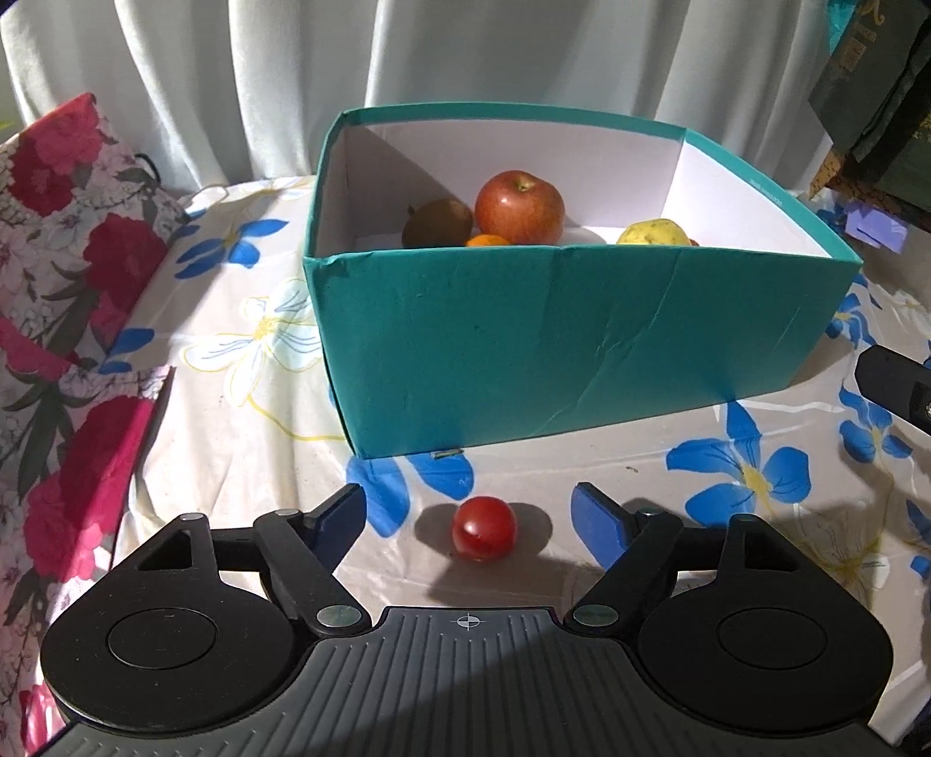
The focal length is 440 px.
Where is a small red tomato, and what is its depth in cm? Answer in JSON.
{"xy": [484, 529], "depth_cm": 16.1}
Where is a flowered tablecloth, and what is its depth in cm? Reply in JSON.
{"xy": [245, 326], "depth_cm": 25.7}
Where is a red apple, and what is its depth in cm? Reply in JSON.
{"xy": [519, 207], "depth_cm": 27.2}
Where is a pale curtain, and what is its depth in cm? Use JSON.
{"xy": [233, 88], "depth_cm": 33.1}
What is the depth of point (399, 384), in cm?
16.4
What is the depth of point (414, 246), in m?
0.282
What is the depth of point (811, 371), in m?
0.255
